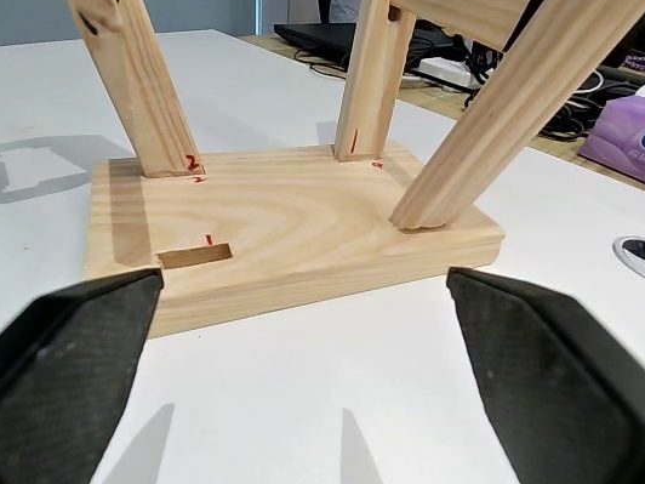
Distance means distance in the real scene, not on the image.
Operator: What distance separates the spot at (245, 244) from the spot at (292, 50)?
Robot: 59.0 centimetres.
Operator: Does the camera see the spot at (245, 244) at a greater distance than the spot at (300, 153)?
Robot: No.
Operator: Tell me the distance between the camera and the spot at (310, 177).
Robot: 25.8 centimetres.
Operator: Can you measure the spot at (468, 337) to the spot at (632, 192)?
Robot: 35.7 centimetres.
Operator: Estimate the camera's range to the spot at (292, 50).
Robot: 67.2 centimetres.
Operator: Which is at a greater distance from the camera, the spot at (632, 192) or the spot at (27, 170)?
Robot: The spot at (632, 192).
